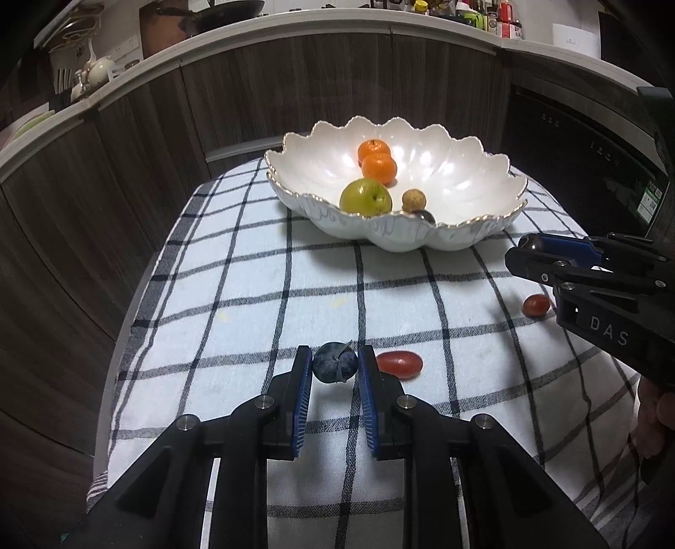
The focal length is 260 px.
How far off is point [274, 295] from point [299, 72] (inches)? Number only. 25.8
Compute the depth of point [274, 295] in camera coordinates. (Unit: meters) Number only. 0.204
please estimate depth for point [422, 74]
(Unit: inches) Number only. 20.7
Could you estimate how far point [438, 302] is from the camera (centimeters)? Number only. 19.0
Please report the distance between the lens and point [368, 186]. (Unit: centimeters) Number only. 21.2
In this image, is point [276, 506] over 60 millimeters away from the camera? Yep.
